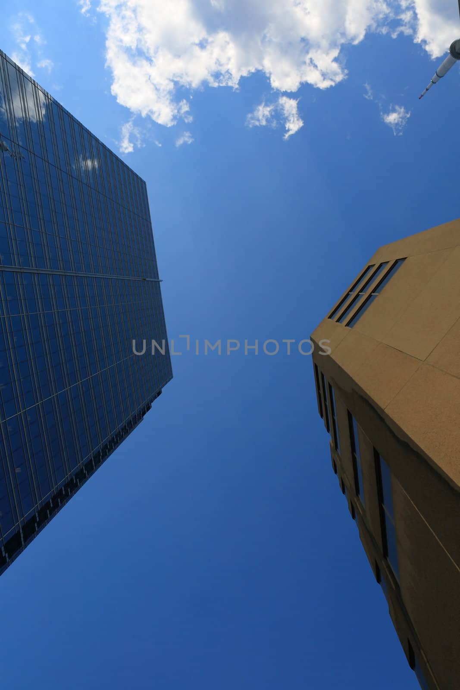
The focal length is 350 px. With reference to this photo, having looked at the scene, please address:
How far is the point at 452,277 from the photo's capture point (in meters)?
11.9

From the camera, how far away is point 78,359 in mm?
50281

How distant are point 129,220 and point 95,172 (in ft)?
50.2

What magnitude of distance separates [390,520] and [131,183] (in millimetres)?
83513

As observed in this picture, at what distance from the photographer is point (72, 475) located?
4541 cm

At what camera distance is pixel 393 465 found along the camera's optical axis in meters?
10.6

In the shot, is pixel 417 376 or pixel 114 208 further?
pixel 114 208

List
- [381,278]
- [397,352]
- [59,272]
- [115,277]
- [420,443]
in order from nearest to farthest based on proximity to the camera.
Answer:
[420,443]
[397,352]
[381,278]
[59,272]
[115,277]

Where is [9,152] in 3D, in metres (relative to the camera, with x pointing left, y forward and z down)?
(23.67, 37.34, -20.69)

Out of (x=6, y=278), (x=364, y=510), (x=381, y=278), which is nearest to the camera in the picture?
(x=364, y=510)

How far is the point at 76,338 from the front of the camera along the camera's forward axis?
50531 mm

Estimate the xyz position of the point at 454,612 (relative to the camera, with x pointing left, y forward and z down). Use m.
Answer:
(-5.32, 8.25, 6.35)

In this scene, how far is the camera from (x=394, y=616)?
14.6 metres

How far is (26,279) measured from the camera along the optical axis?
130ft

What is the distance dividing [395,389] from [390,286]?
9459 millimetres

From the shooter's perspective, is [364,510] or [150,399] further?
[150,399]

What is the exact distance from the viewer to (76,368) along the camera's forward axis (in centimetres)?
4925

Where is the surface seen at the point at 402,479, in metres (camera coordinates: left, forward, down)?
(-5.03, 10.16, 3.92)

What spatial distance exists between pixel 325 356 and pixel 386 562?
10.2 metres

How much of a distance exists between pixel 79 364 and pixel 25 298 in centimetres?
1366

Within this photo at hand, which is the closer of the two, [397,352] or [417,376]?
[417,376]

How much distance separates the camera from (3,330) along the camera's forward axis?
34.9m

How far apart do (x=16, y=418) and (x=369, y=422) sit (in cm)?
3560
